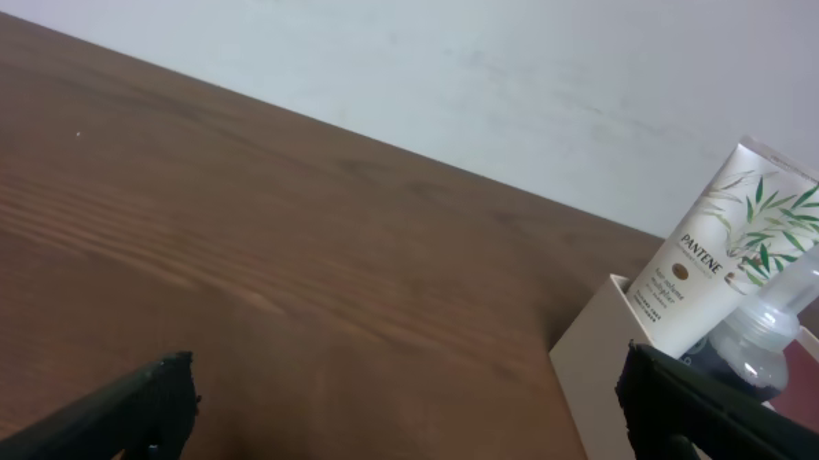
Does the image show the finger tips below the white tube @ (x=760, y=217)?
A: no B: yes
B: yes

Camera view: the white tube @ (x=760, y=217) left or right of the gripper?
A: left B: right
B: right

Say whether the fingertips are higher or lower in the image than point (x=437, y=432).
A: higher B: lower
A: higher

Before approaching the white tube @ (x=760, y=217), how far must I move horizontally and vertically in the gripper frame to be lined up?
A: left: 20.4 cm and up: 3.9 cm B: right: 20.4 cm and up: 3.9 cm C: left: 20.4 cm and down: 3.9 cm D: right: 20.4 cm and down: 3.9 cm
D: right: 20.4 cm and down: 3.9 cm

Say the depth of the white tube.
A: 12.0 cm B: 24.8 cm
B: 24.8 cm

